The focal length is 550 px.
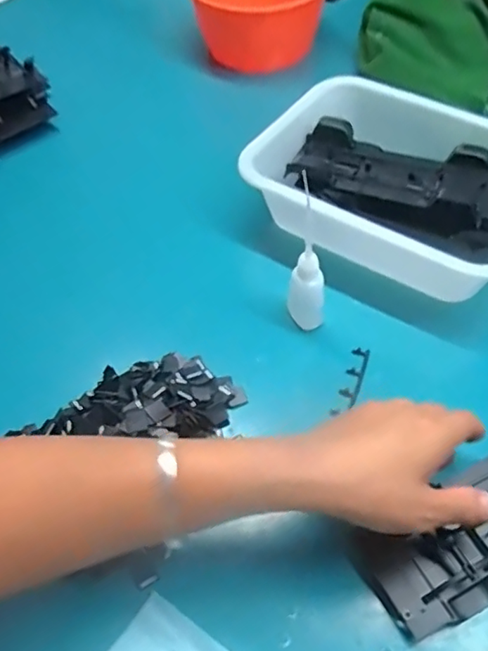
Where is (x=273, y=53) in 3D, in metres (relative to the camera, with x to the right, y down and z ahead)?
(0.037, -0.314, 0.702)

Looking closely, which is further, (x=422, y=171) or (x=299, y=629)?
(x=422, y=171)

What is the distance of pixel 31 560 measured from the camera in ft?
0.848

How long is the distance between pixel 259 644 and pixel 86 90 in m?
0.664

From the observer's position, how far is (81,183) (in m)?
0.680

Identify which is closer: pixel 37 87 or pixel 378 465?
pixel 378 465

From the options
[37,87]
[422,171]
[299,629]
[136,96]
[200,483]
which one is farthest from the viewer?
[136,96]

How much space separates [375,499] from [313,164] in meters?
0.336

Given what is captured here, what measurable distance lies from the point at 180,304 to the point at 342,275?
0.351m

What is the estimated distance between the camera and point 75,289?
0.745 m

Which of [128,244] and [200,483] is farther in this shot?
[128,244]

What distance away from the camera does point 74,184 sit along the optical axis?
677 millimetres

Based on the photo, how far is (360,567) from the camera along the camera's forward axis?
324 mm

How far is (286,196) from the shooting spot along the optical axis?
1.545 ft

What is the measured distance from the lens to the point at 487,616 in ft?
0.997

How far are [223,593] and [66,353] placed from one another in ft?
1.689

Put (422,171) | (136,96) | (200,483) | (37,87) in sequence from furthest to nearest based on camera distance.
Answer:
(136,96), (37,87), (422,171), (200,483)

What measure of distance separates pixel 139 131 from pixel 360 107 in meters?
0.293

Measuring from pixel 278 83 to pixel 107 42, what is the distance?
24.8 centimetres

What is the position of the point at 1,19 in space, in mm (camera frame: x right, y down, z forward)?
(-309, -385, 792)

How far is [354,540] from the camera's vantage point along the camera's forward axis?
33.3 cm

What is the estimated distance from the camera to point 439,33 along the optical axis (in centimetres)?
63.8

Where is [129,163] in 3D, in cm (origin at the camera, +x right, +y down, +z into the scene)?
(-13.5, -18.9, 70.9)
